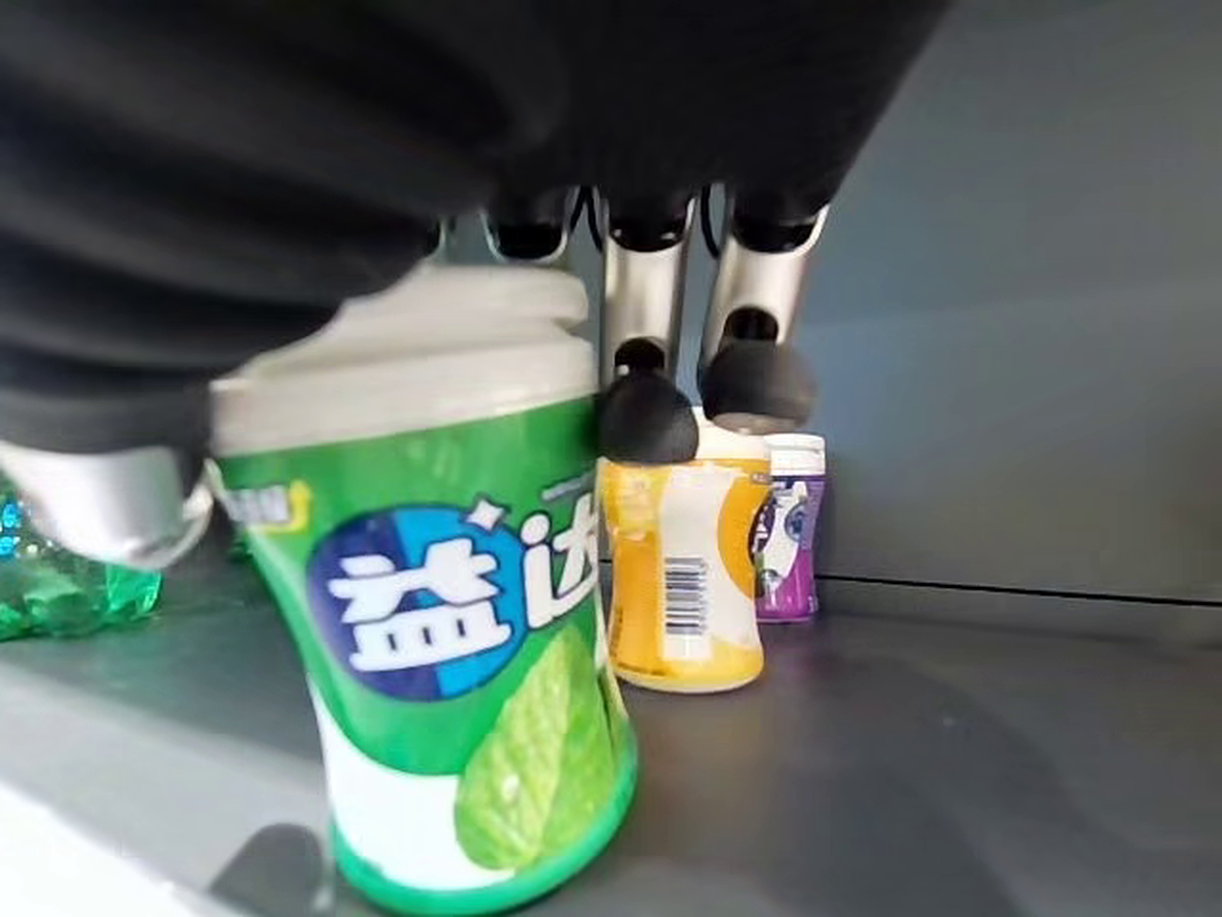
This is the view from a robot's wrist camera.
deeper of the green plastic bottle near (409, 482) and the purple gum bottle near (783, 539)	the purple gum bottle
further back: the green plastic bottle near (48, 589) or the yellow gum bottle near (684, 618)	the green plastic bottle
